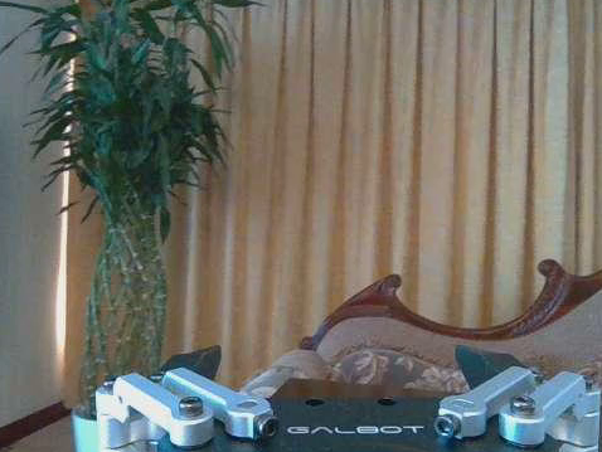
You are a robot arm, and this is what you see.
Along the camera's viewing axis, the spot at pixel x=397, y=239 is 7.8 feet out.
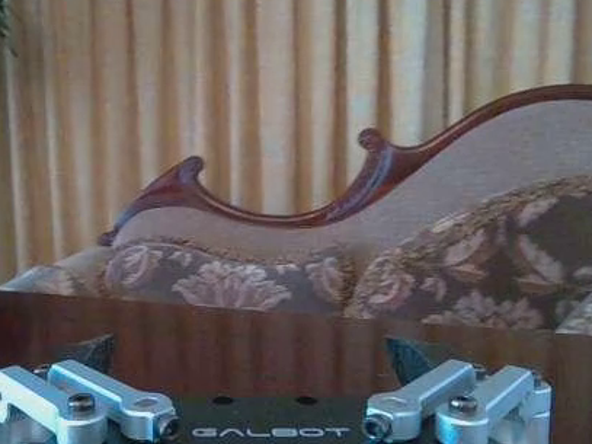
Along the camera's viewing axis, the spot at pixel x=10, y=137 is 8.1 feet out.
